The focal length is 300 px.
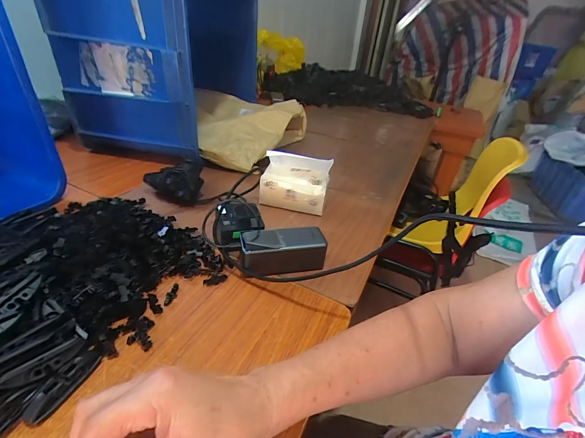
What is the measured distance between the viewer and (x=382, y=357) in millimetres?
276

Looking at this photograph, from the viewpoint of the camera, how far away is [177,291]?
1.391 ft

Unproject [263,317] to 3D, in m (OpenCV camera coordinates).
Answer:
(-0.038, 0.129, 0.397)

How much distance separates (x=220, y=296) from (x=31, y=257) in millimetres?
257

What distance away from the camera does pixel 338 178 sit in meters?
0.746

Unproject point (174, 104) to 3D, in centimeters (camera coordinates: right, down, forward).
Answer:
(-25.7, -24.9, 65.7)

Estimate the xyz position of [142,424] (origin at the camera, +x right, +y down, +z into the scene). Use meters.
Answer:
(-0.093, 0.127, 0.187)

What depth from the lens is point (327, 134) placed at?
1064mm

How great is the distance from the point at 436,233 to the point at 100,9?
109.1 cm

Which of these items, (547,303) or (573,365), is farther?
(547,303)

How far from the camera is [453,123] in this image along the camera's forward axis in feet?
4.810

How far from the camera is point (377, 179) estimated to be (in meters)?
0.800

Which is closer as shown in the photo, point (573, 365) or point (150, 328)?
point (573, 365)

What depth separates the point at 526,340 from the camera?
216 millimetres

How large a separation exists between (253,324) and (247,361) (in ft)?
0.160

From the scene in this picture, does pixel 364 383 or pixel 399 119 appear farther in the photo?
pixel 399 119

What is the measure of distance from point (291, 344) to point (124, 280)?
0.748 ft

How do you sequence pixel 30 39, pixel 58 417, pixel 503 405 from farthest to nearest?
pixel 30 39, pixel 58 417, pixel 503 405

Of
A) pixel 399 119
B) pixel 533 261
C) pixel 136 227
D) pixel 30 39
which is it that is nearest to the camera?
pixel 533 261

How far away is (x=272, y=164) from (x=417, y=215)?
671mm

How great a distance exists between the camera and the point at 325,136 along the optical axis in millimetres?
1051

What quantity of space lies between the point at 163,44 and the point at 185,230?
0.387m

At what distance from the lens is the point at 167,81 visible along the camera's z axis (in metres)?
0.641
